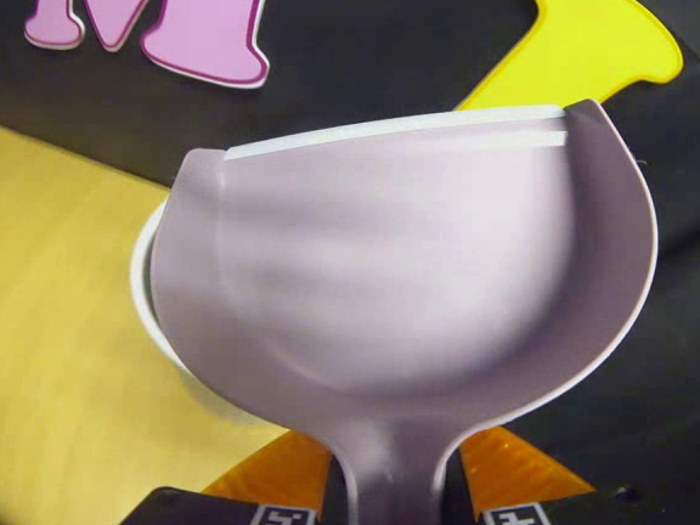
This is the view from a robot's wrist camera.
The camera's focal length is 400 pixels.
What's the distance from my viewpoint to point [272, 178]?
18.4 cm
Give the 3D distance separating point [620, 457] and point [429, 69].
78.7 cm
What is the depth value of point [621, 368]?
50.2 cm
Which one is more in the foreground, point [502, 287] or point [429, 69]?
point [502, 287]
For my depth test, please say which of point [387, 22] and point [620, 457] is the farther object.
point [620, 457]
What's the distance from my viewpoint to point [292, 265]?
17.8 cm
